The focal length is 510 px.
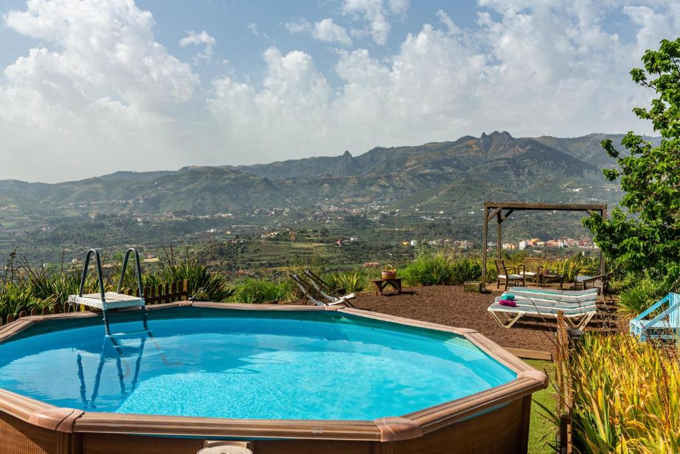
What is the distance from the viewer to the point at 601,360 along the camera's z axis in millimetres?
4410

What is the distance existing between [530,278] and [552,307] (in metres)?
4.73

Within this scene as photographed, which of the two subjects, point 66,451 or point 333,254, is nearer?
point 66,451

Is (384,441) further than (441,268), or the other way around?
(441,268)

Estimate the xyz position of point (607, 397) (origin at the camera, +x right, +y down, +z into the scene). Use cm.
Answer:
(169, 108, 320)

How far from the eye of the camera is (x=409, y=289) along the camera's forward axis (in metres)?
12.3

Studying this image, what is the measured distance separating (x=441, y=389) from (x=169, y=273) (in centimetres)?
620

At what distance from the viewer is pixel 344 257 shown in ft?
152

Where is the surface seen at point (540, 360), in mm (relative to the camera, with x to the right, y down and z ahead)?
(2457, 1633, 6184)

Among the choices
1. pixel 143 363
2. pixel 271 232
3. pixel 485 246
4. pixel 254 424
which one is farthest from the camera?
pixel 271 232

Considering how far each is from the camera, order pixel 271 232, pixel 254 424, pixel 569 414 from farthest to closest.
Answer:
pixel 271 232
pixel 569 414
pixel 254 424

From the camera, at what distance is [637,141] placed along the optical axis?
9.30m

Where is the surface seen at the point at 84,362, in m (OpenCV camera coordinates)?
(-3.14, 1.66, 6.20)

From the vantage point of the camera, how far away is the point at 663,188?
26.9ft

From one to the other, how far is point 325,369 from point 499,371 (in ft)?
7.24

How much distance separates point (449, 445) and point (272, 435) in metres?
1.11

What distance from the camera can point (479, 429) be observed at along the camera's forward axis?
127 inches

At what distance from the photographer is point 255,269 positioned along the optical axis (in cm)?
3375

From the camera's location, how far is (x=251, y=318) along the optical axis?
7.98 m

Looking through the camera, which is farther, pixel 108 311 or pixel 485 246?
pixel 485 246

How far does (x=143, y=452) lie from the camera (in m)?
2.77

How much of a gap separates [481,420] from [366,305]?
7085 millimetres

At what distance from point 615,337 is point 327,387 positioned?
3187 mm
